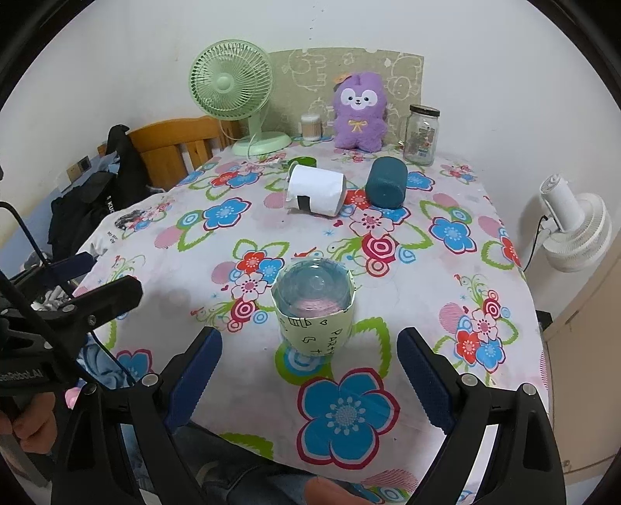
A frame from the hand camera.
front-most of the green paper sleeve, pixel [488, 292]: The green paper sleeve
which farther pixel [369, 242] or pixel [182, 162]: Pixel [182, 162]
